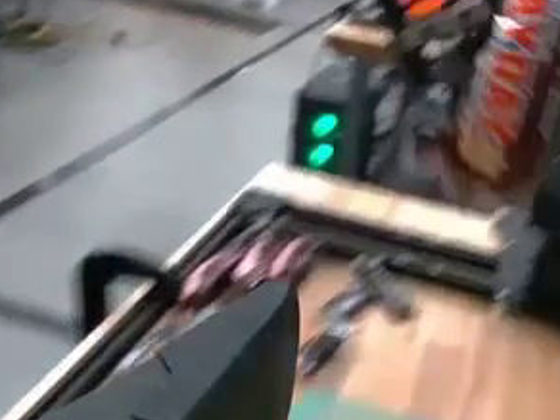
**Question:** Depth estimate for the spot at pixel (321, 296), please. (Unit: centimeters) Number only.
**Answer:** 65.3

**Question:** Tell which is farther away: the spot at pixel (440, 46) or the spot at pixel (559, 194).
**Answer:** spot at pixel (559, 194)

**Question:** What's the range from the camera to the spot at pixel (490, 70)? (Unit: centimeters) Number only.
**Answer:** 19.4

**Question:** Find which of the spot at pixel (428, 234) and the spot at pixel (10, 144) lies farther from the camera.
**Answer:** spot at pixel (10, 144)

**Question:** Please tell me the depth of the spot at pixel (27, 417) as seen from the camera. (Unit: centimeters) Number only.
**Answer:** 49.3

